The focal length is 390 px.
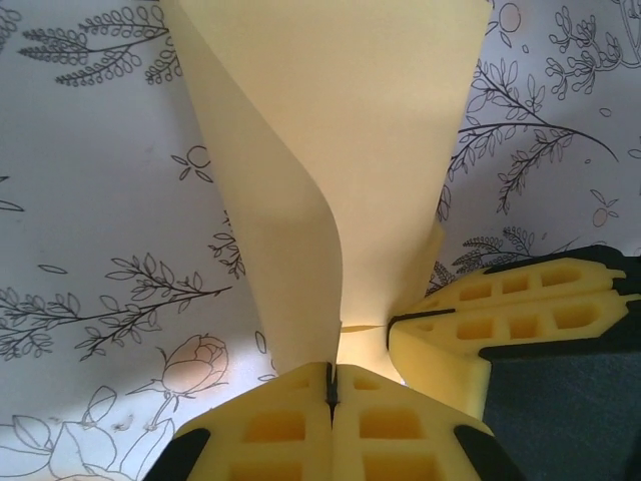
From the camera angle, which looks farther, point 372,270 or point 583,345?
point 372,270

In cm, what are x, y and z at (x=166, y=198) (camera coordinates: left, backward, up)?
(4.0, -9.9, 1.1)

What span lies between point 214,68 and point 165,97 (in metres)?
0.01

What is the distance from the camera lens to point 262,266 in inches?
4.08

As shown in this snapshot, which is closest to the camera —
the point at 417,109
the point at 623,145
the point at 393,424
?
the point at 393,424

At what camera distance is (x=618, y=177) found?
0.16 meters

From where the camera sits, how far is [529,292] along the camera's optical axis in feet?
0.37

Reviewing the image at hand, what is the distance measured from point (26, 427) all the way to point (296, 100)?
0.11m

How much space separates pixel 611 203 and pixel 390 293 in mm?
109

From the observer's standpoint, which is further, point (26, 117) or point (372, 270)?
point (372, 270)

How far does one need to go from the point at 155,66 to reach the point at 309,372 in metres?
0.08

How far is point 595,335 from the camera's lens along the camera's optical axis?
0.09 metres

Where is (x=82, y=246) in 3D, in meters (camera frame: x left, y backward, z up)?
(0.058, -0.094, -0.001)

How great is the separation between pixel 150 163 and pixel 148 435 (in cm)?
7.5

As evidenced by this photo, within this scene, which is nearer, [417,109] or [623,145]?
[417,109]

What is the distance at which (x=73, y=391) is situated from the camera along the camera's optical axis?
0.324 feet

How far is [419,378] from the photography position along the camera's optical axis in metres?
0.12

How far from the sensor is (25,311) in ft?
0.30

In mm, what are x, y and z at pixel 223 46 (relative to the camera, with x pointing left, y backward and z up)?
(24, -94, 47)

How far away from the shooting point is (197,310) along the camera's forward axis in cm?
10.7

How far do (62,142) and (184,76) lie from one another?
0.03 meters

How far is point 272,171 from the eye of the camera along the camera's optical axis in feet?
0.32

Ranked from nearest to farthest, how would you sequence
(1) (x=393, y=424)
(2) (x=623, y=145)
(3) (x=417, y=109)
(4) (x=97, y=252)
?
(1) (x=393, y=424)
(4) (x=97, y=252)
(3) (x=417, y=109)
(2) (x=623, y=145)
